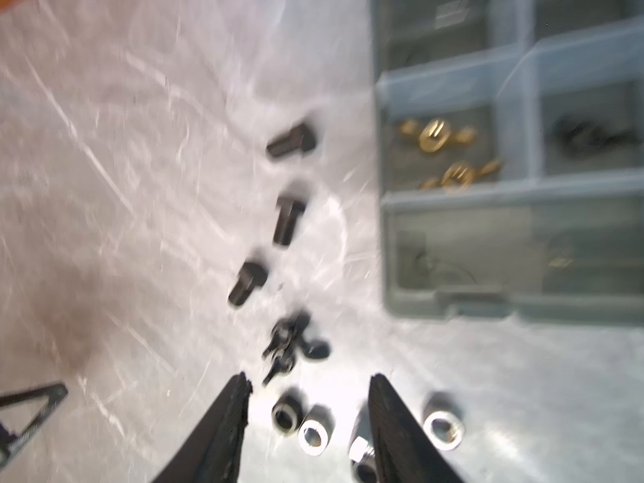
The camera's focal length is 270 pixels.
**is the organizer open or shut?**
It looks open, with parts visible in its compartments.

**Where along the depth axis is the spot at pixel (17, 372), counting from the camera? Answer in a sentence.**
The distance between the camera and the spot at pixel (17, 372) comes out to 36.7 cm.

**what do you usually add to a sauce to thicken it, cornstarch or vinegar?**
Cornstarch

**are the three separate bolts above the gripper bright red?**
No, those bolts are black.

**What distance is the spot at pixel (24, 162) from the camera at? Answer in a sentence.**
The scene depth at the spot at pixel (24, 162) is 36.3 cm.

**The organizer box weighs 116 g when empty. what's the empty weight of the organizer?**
116 g

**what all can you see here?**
A compartmented organizer box with small gold and dark parts in it, black bolts, a few small ring or cylinder-shaped parts, a scuffed metallic-looking surface and black gripper fingers.

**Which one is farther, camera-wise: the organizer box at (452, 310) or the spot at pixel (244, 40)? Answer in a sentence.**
For the organizer box at (452, 310) versus the spot at pixel (244, 40), the deeper object is the spot at pixel (244, 40).

